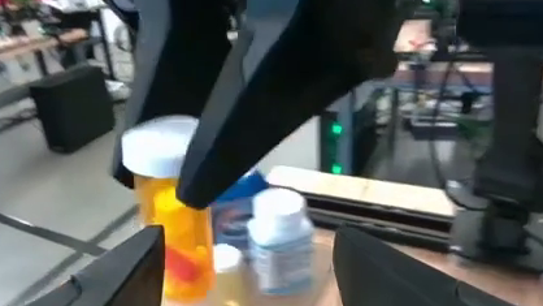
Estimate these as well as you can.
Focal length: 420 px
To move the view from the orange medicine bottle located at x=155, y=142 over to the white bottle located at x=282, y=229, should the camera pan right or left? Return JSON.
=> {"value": "right"}
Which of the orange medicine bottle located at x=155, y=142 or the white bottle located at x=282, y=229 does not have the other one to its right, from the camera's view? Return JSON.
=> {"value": "the white bottle"}
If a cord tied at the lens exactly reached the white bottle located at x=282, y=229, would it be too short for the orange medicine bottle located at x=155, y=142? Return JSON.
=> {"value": "no"}
